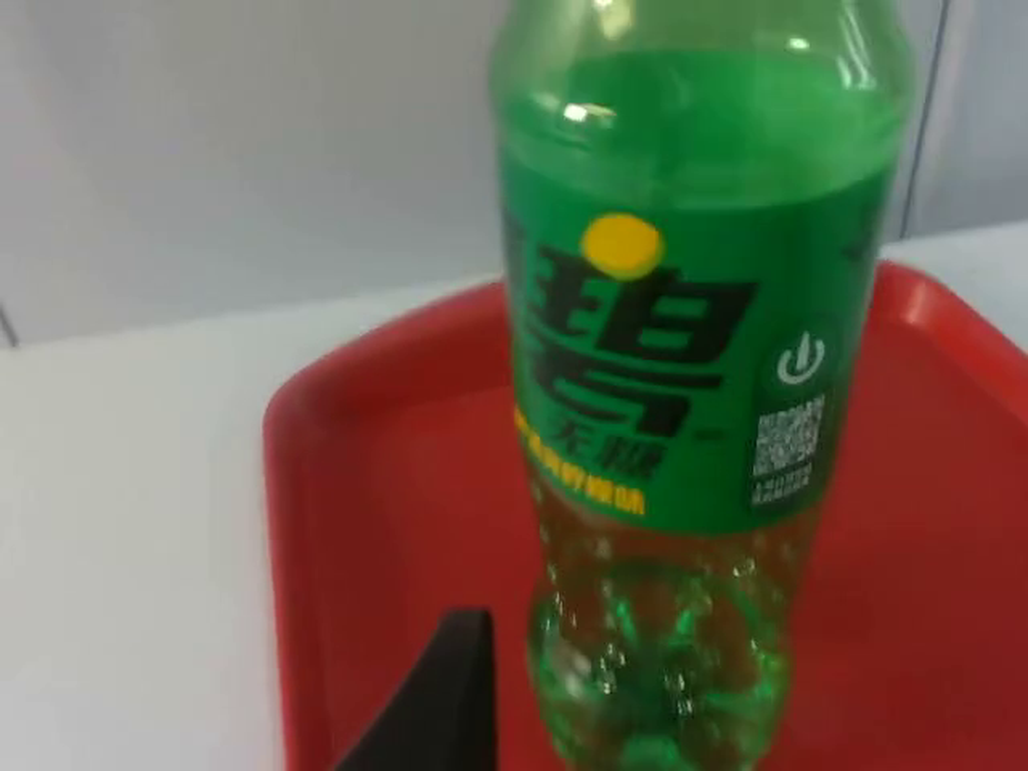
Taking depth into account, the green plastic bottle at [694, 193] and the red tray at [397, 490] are 202 mm apart.
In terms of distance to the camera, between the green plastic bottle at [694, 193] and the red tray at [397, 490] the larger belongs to the red tray.
